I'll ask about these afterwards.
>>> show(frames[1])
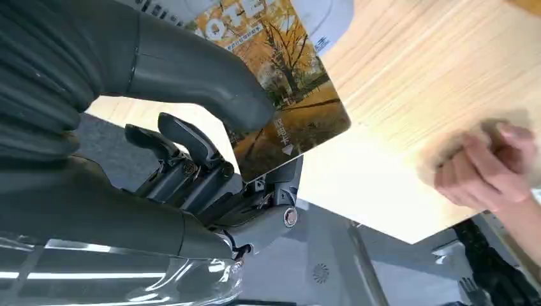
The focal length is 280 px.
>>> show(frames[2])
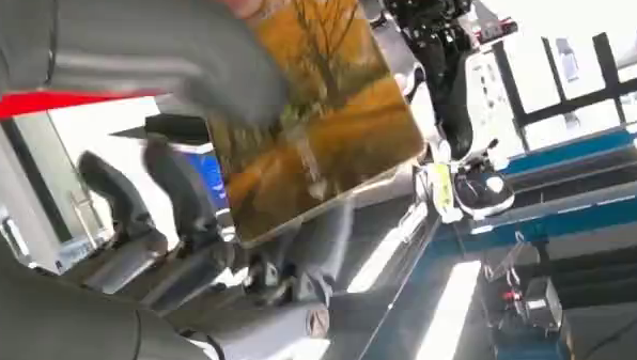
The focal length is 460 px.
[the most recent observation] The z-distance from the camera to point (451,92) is 176 cm.
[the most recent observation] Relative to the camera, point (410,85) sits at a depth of 168 cm.
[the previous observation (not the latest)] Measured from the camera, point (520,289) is 145 cm away.
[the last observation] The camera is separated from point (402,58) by 168 cm.
